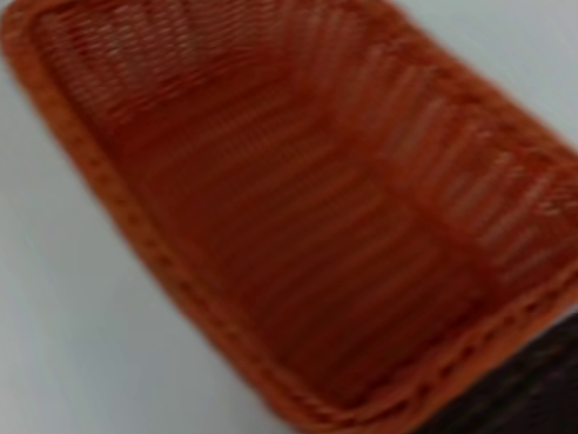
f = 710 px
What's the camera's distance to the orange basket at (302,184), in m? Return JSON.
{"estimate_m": 0.435}
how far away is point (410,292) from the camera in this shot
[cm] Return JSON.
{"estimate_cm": 40.0}
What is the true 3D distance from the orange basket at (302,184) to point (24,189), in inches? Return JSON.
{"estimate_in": 6.5}
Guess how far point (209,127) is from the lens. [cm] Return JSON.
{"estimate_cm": 45.3}
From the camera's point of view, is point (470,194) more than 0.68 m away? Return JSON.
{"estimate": false}
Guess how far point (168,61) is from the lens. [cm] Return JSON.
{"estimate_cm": 45.7}
